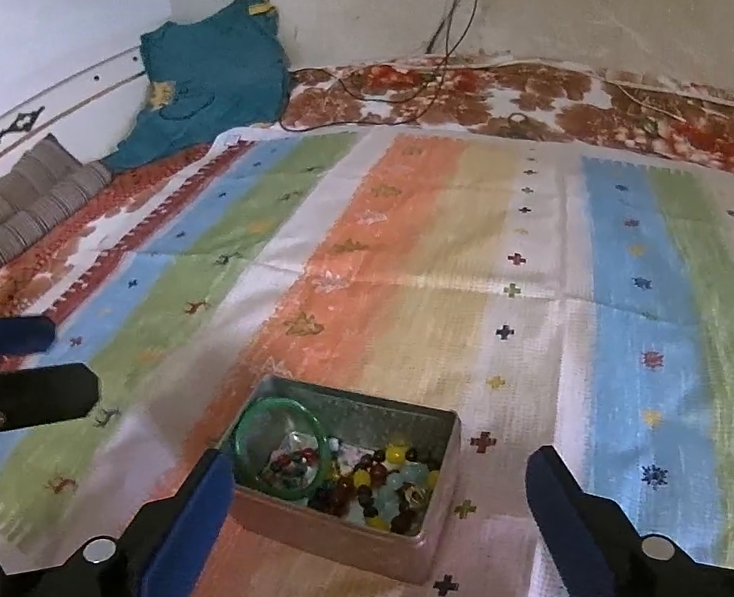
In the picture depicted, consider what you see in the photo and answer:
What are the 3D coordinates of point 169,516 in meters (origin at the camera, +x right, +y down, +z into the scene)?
(-0.042, 0.045, 0.083)

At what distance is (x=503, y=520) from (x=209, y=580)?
200 mm

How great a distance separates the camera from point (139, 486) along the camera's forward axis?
313mm

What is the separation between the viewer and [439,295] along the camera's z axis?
17.94 inches

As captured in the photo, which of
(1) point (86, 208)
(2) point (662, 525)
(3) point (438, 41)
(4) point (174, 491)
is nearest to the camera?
(2) point (662, 525)

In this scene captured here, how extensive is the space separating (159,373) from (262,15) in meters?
1.070

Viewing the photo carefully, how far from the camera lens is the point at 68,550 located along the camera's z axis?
0.265m

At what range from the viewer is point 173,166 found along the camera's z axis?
34.24 inches

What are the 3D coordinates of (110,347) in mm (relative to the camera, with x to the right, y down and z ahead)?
(-286, 48, 456)

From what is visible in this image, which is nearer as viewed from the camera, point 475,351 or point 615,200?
point 475,351

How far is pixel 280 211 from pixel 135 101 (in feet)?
2.731

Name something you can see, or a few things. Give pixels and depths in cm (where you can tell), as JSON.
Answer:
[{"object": "green bangle", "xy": [276, 403]}, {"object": "small open metal box", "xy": [329, 537], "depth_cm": 23.9}]

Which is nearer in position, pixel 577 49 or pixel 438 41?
pixel 577 49

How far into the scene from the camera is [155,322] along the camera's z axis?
481 mm

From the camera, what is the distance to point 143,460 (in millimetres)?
332

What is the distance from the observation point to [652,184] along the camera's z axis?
597 mm

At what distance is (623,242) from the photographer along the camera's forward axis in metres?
0.489

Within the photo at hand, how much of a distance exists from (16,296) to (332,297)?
0.521 metres
